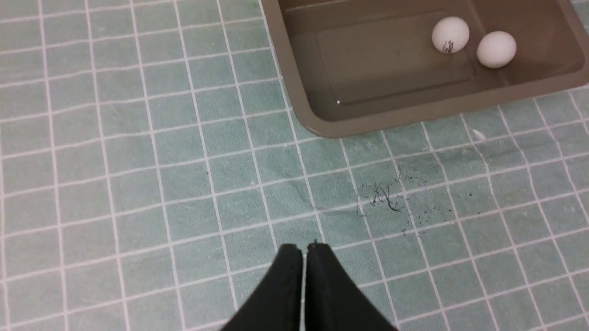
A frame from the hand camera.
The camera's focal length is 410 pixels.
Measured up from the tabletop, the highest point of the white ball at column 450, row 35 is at 0.03 m.
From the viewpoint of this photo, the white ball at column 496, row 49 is 0.46 m away.
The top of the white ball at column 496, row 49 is 0.04 m above the tabletop.
